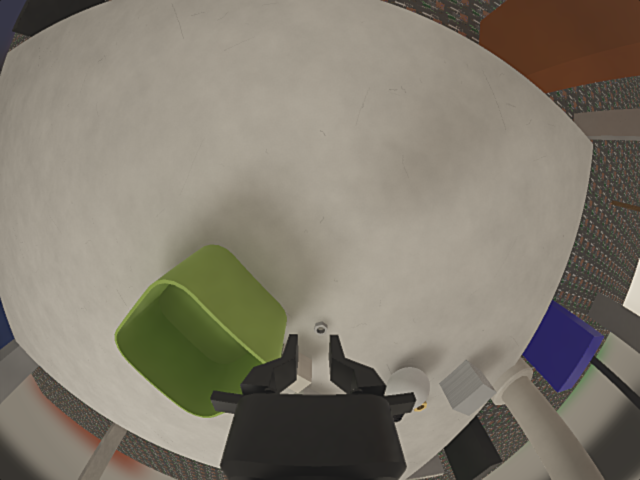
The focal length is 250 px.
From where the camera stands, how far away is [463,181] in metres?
0.215

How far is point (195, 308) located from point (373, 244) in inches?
7.91

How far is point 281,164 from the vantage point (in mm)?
210

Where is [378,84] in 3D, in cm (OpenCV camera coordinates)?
(5.3, -14.2, 19.1)

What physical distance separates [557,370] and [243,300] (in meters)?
1.769

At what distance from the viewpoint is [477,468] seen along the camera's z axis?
1.093 m

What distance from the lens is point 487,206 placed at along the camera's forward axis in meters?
0.222

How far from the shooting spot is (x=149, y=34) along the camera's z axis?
0.163 metres

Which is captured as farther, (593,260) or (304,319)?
(593,260)

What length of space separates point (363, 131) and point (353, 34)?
0.334 ft

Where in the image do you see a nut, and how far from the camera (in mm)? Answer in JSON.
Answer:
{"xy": [320, 331], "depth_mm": 251}

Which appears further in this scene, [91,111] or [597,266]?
[597,266]

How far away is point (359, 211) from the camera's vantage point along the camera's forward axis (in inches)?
8.74

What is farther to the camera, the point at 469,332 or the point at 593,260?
the point at 593,260

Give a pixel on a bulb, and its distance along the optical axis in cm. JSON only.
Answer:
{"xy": [407, 384], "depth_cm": 23.2}

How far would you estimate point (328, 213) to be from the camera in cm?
22.2

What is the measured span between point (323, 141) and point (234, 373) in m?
0.253

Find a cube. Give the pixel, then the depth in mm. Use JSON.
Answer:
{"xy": [467, 388], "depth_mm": 240}

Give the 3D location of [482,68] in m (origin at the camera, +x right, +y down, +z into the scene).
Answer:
(0.175, -0.185, 0.182)

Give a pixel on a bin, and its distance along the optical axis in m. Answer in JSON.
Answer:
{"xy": [193, 338], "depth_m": 0.254}

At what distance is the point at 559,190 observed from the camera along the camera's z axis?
0.216m
